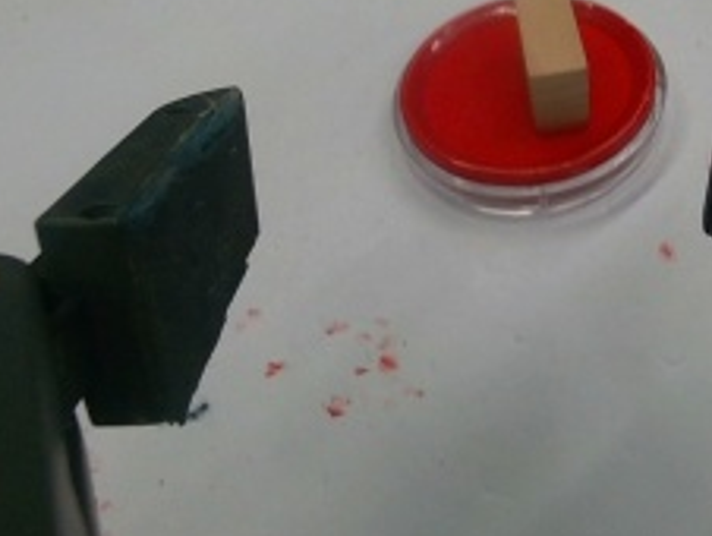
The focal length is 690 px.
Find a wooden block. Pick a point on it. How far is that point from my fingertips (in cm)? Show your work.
Where the fingertips would meet: at (477, 147), depth ≈ 10.8 cm
Wooden block: at (552, 42), depth ≈ 17.7 cm
Ahead = object depth - fingertip depth = 17.7 - 10.8 = 6.9 cm
Right of the fingertips ≈ 2.2 cm
Down from the fingertips ≈ -3.0 cm
Straight-line distance = √(ahead² + right² + down²) = √(6.9² + 2.2² + (-3.0)²) = 7.8 cm
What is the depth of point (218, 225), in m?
0.092
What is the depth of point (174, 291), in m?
0.079
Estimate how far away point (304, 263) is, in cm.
19.6
